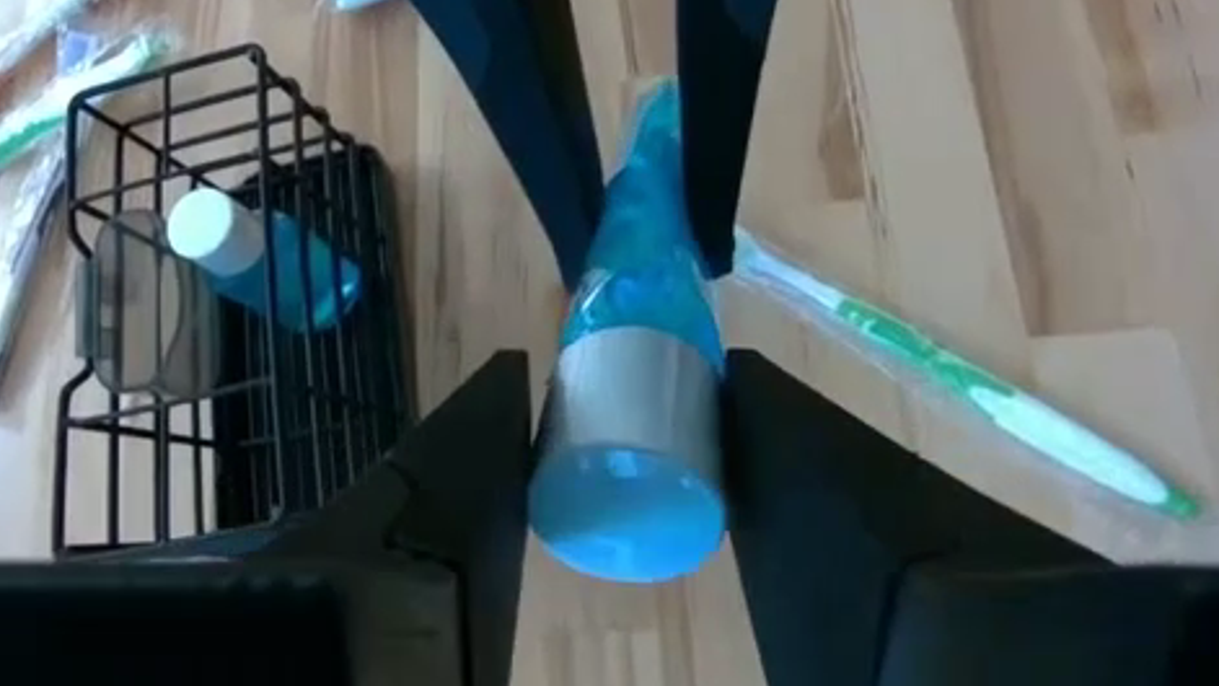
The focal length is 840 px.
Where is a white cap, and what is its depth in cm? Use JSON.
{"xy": [213, 229], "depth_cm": 25.2}
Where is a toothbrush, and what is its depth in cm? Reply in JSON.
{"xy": [891, 340], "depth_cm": 28.9}
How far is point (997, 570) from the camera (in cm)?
5.6
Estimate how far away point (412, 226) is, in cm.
35.1
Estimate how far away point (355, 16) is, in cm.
39.0
